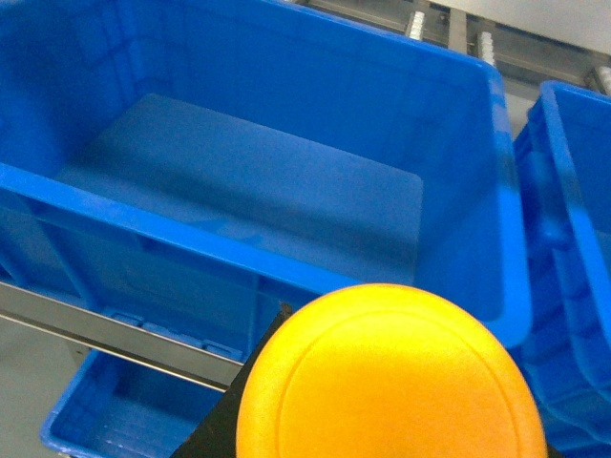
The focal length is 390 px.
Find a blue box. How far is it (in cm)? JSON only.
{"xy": [563, 147], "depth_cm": 33.2}
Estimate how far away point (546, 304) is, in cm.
28.5
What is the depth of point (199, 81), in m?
0.483
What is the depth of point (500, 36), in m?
0.913
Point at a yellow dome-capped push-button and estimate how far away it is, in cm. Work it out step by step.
Location: (380, 371)
Edge pixels: (252, 371), (517, 371)
Span in the image = 517 - 252 = 265 px
Physical span ≈ 4.7 cm
Distance from the camera = focal length × physical span / span in the image = 390 × 4.7 / 265 = 6.9 cm
